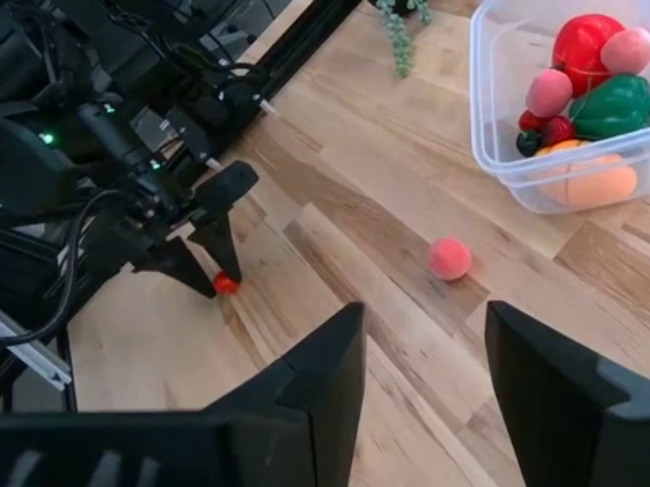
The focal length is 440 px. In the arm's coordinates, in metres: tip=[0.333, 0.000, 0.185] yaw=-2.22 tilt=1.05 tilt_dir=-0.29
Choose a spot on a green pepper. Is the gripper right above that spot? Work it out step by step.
Green pepper: at (615, 110)
Where the gripper would land: (587, 441)
Offset right in the picture ≈ 0.070 m
Offset up in the picture ≈ 0.190 m
Picture right, in the arm's axes = (cos(yaw), sin(yaw)) = (cos(-2.22), sin(-2.22)) = (-0.605, -0.797)
Picture up, in the arm's axes = (-sin(yaw), cos(yaw)) = (0.797, -0.605)
Move = offset right × picture right + offset up × picture up = 0.070 × (-0.605, -0.797) + 0.190 × (0.797, -0.605) = (0.109, -0.171) m
New position = tip + move = (0.333, 0.000) + (0.109, -0.171) = (0.442, -0.171) m
Length of the move = √(0.109² + (-0.171)²) = 0.203 m
Lined up (within 0.02 m)? 0.203 ≥ 0.02, so no
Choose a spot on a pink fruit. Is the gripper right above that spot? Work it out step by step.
Pink fruit: at (549, 95)
Where the gripper would land: (587, 441)
Offset right in the picture ≈ 0.034 m (measured in the arm's xy plane; from this camera angle, the point appears left of the landing spot)
Offset up in the picture ≈ 0.224 m
Picture right, in the arm's axes = (cos(yaw), sin(yaw)) = (cos(-2.22), sin(-2.22)) = (-0.605, -0.797)
Picture up, in the arm's axes = (-sin(yaw), cos(yaw)) = (0.797, -0.605)
Move = offset right × picture right + offset up × picture up = 0.034 × (-0.605, -0.797) + 0.224 × (0.797, -0.605) = (0.158, -0.163) m
New position = tip + move = (0.333, 0.000) + (0.158, -0.163) = (0.491, -0.163) m
Length of the move = √(0.158² + (-0.163)²) = 0.227 m
Lined up (within 0.02 m)? 0.227 ≥ 0.02, so no
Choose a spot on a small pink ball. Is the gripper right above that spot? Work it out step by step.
Small pink ball: at (450, 259)
Where the gripper would land: (587, 441)
Offset right in the picture ≈ -0.064 m
Offset up in the picture ≈ 0.127 m
Picture right, in the arm's axes = (cos(yaw), sin(yaw)) = (cos(-2.22), sin(-2.22)) = (-0.605, -0.797)
Picture up, in the arm's axes = (-sin(yaw), cos(yaw)) = (0.797, -0.605)
Move = offset right × picture right + offset up × picture up = -0.064 × (-0.605, -0.797) + 0.127 × (0.797, -0.605) = (0.140, -0.026) m
New position = tip + move = (0.333, 0.000) + (0.140, -0.026) = (0.473, -0.026) m
Length of the move = √(0.140² + (-0.026)²) = 0.142 m
Lined up (within 0.02 m)? 0.142 ≥ 0.02, so no
